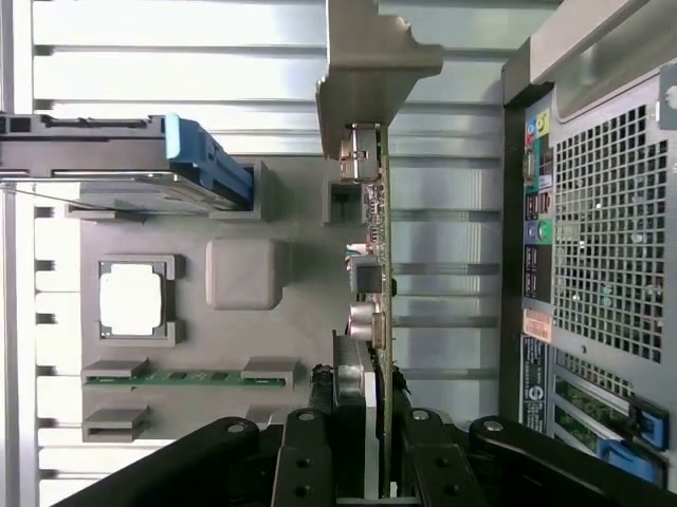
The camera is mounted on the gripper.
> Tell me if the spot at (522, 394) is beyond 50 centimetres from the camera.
No.
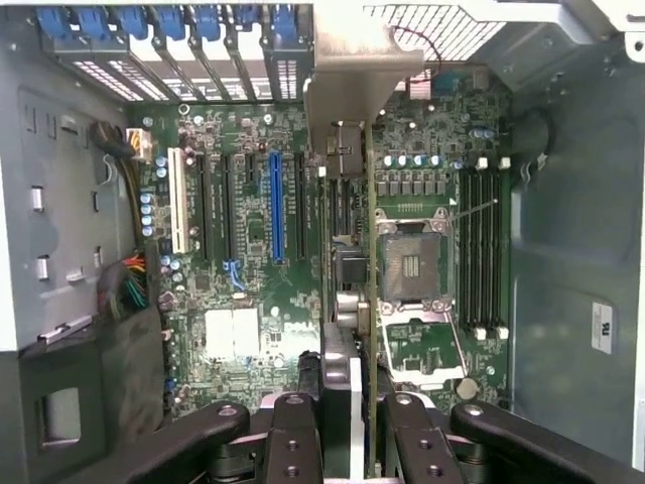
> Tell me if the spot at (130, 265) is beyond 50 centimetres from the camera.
No.
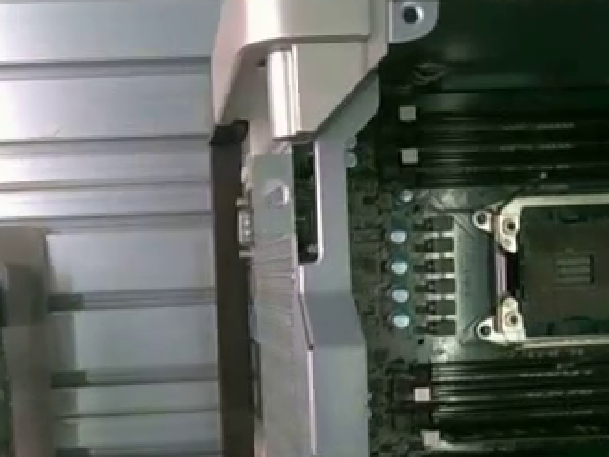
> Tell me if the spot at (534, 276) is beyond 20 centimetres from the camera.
Yes.
